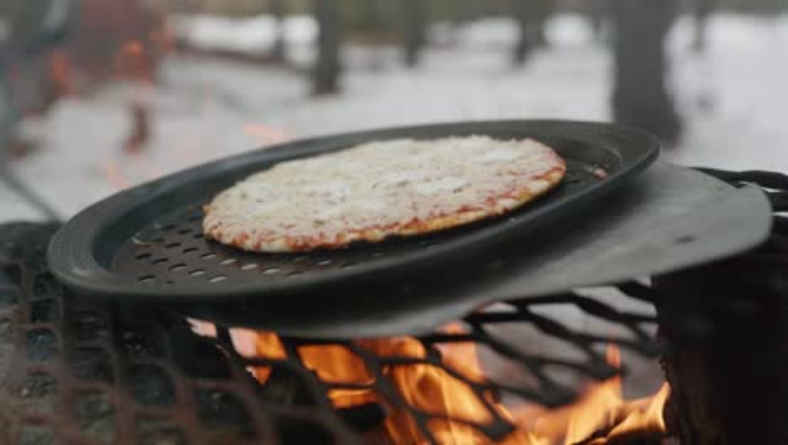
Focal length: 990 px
### If I'm looking through this camera, how far away is the browned pizza crust? (in cm) Answer in a sentence.
The camera sees the browned pizza crust at a depth of 55.0 centimeters.

### If I'm looking through this camera, how far away is the point at (778,348)? (in cm) Answer in a sentence.
The camera sees the point at (778,348) at a depth of 47.2 centimeters.

### If I'm looking through this camera, how far away is the point at (748,334)? (in cm) Answer in a sentence.
The camera sees the point at (748,334) at a depth of 47.8 centimeters.

